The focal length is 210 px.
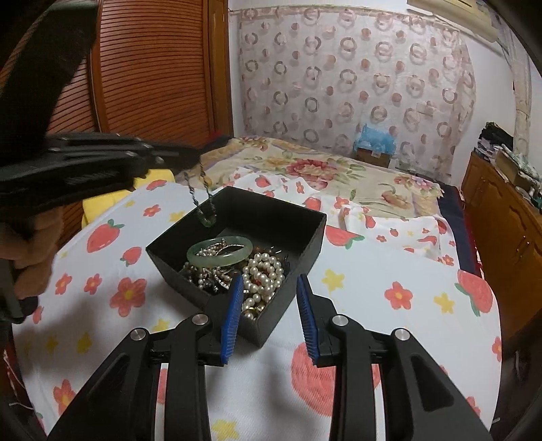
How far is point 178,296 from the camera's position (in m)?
0.196

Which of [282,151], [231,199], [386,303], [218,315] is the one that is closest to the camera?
[218,315]

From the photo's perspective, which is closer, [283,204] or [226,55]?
[283,204]

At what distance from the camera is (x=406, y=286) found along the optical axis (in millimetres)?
191

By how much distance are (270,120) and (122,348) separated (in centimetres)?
225.0

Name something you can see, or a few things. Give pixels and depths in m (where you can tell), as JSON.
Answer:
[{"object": "thin necklace", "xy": [209, 221]}, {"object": "pearls", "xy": [264, 275], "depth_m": 0.181}, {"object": "black box", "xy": [288, 217], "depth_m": 0.221}, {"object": "tabletop", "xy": [381, 313], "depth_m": 0.171}]

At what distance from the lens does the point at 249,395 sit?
12.4 cm

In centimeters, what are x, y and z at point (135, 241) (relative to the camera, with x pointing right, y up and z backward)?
(-20.1, -1.8, -26.4)

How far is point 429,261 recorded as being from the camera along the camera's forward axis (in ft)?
0.697

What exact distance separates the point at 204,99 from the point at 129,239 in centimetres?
113.0

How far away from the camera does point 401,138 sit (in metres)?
1.477

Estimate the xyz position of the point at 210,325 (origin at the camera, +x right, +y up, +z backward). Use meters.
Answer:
(-0.024, -0.039, -0.075)

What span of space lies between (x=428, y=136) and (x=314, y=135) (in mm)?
1110

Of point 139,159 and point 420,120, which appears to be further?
point 420,120

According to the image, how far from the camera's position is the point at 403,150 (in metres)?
1.525

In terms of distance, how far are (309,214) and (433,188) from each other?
1181mm

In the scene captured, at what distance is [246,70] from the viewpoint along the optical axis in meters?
1.696

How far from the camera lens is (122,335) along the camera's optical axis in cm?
15.4
